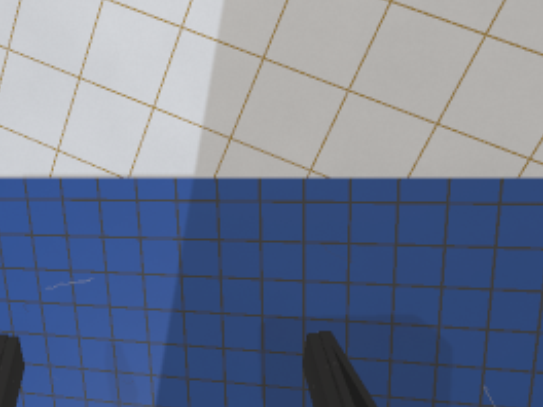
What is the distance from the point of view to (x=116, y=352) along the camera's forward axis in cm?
18.6

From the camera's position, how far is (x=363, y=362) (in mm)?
182

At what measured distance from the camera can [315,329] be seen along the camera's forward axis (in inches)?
7.05

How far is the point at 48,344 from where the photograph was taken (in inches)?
7.35

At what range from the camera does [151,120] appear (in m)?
0.162

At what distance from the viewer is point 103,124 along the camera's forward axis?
163 mm

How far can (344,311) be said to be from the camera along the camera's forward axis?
0.580 feet
